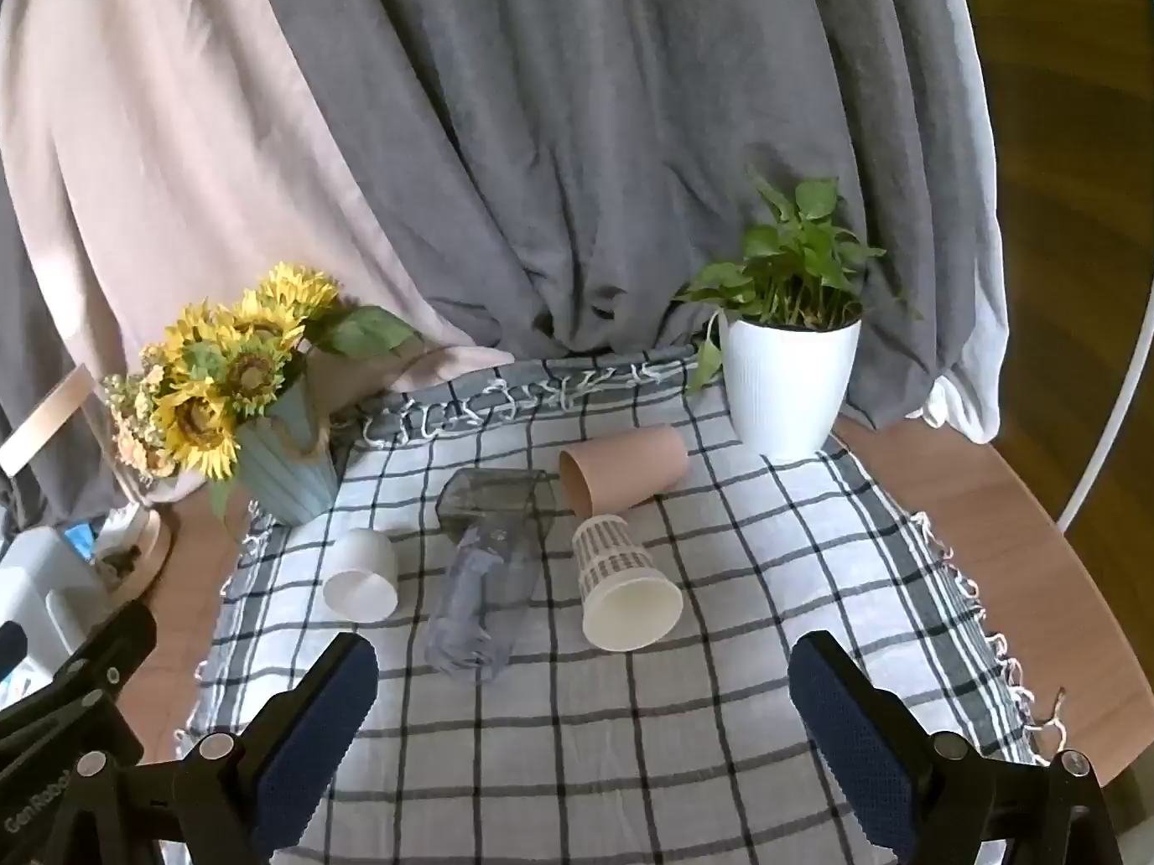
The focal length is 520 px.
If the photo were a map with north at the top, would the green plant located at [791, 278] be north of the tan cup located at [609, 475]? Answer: yes
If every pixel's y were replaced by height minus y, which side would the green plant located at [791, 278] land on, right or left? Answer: right
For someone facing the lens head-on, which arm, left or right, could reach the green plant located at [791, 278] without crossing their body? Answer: left
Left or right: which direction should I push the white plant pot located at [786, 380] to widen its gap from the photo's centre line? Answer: right
